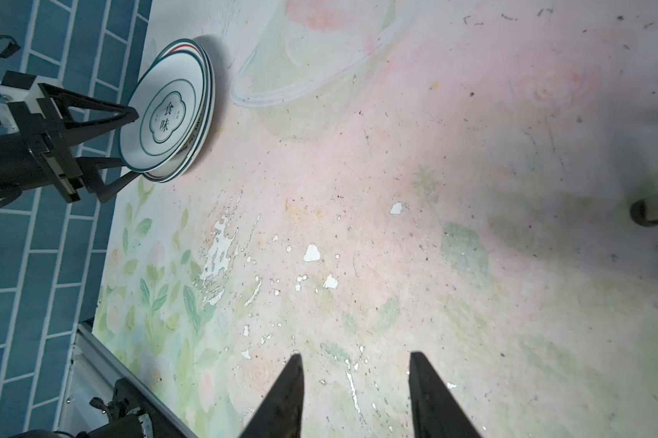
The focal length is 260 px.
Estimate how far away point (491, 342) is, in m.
0.189
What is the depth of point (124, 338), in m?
0.433
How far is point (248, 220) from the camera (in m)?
0.323
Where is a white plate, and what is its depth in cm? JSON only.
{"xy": [171, 89], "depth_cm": 41.2}
